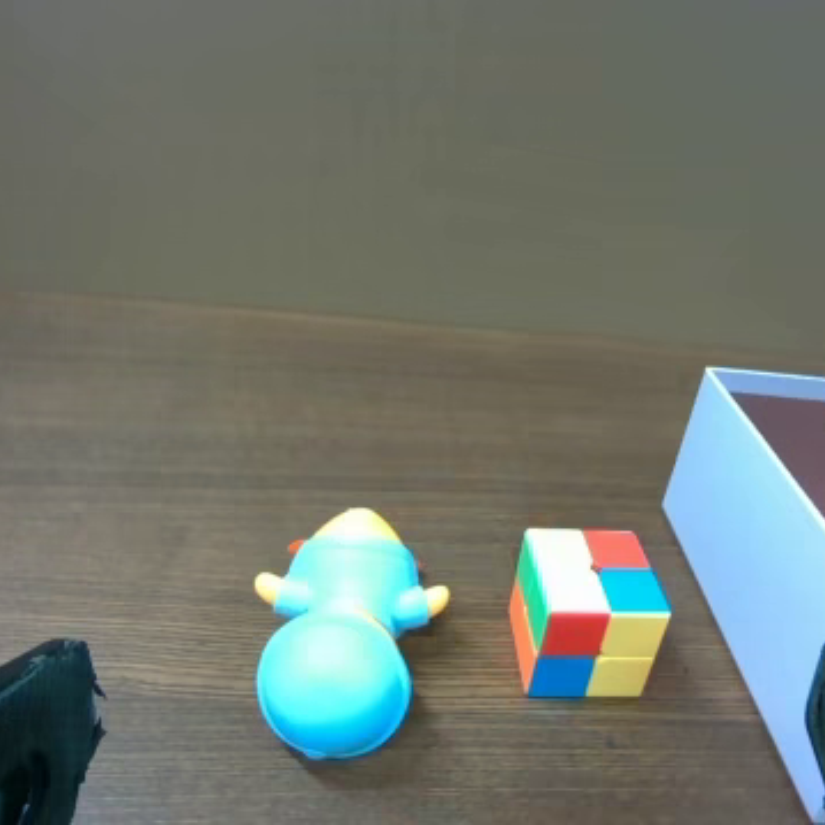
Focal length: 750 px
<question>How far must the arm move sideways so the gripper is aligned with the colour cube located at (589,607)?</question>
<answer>Estimate: 2.0 inches to the right.</answer>
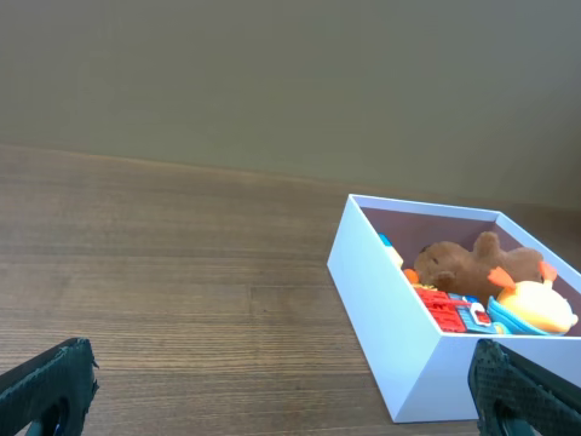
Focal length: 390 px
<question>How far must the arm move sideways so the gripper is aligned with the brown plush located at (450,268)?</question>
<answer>Estimate: 6.2 inches to the right.</answer>
